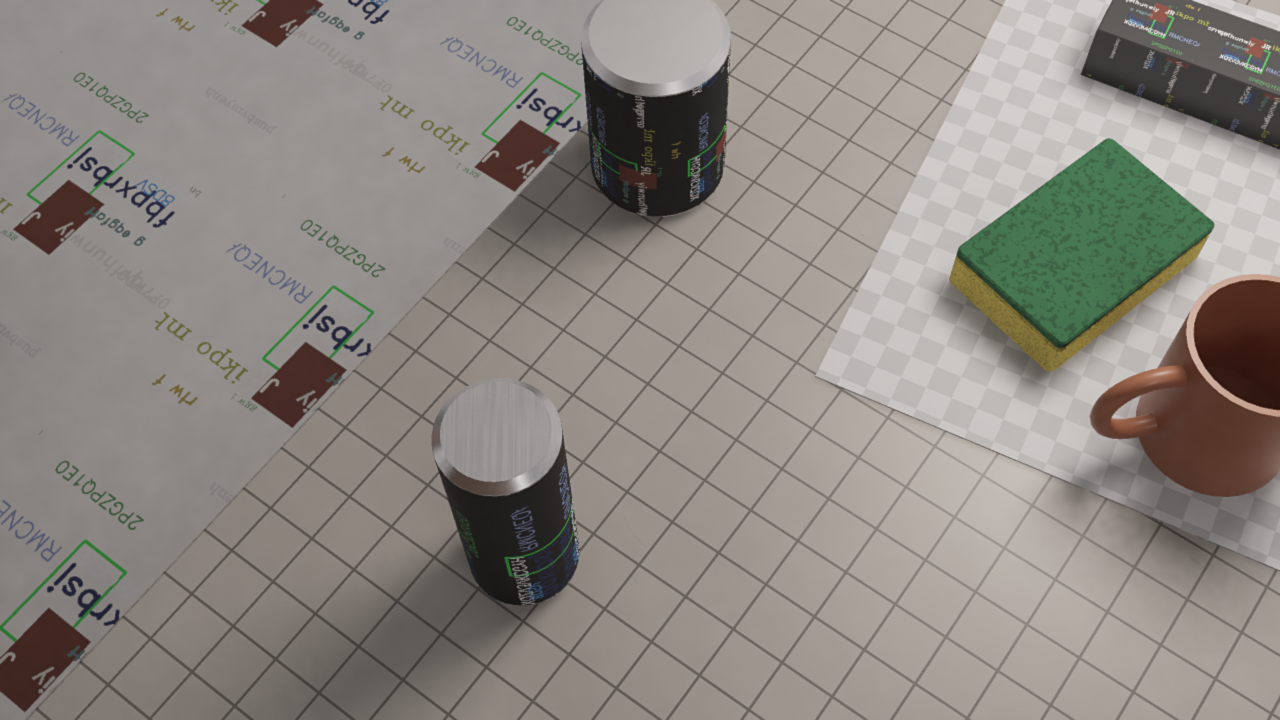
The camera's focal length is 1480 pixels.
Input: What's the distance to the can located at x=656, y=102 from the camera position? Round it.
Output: 72 cm
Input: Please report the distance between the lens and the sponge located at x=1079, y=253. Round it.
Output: 75 cm
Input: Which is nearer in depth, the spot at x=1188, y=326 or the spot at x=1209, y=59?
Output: the spot at x=1188, y=326
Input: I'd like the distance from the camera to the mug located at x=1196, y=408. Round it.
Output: 67 cm
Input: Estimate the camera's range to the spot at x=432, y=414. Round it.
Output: 75 cm
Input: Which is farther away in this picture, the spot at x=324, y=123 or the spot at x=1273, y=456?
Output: the spot at x=324, y=123
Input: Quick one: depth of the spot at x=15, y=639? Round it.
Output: 153 cm
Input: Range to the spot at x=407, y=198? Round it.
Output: 180 cm
